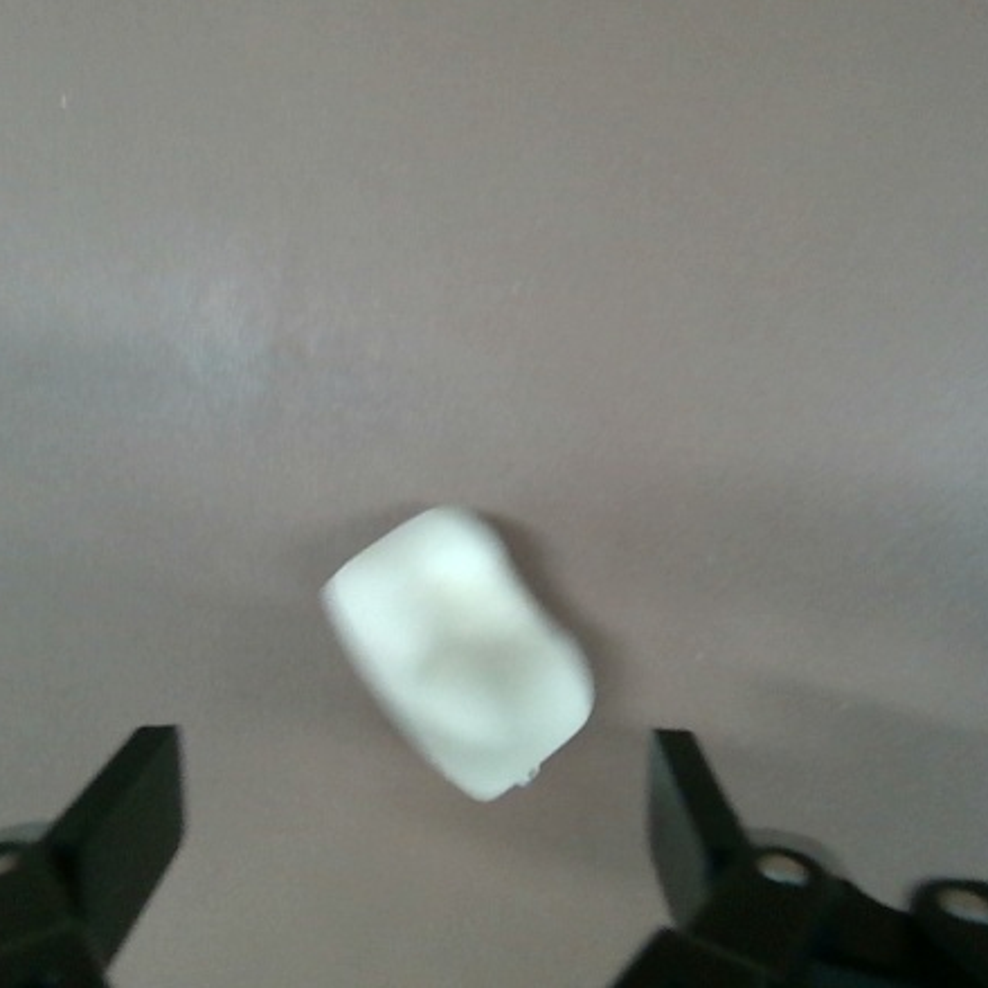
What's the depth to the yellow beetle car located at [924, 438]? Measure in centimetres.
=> Not in frame.
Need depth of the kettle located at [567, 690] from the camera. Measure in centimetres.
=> Not visible.
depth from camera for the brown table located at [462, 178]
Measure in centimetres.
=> Roughly 22.2cm.
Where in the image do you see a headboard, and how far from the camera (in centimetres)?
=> No headboard visible.
